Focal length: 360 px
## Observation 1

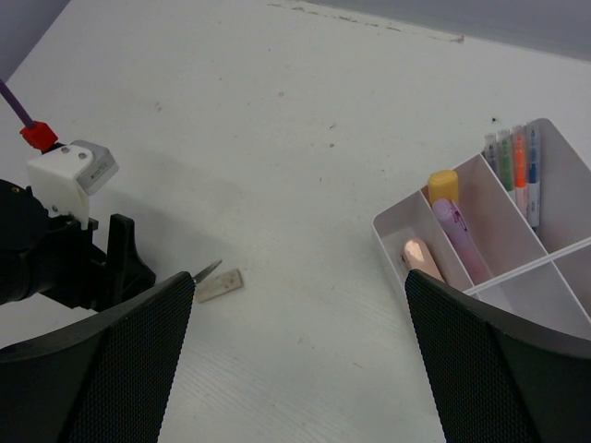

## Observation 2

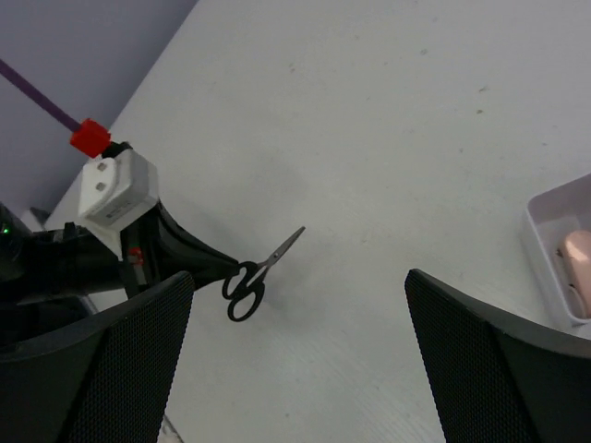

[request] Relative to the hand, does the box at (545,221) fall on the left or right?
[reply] The box at (545,221)? right.
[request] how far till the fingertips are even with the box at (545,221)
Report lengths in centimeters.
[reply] I'd say 12.5 cm.
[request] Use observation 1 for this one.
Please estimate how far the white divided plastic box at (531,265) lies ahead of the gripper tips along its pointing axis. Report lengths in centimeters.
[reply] Looks like 6.2 cm.
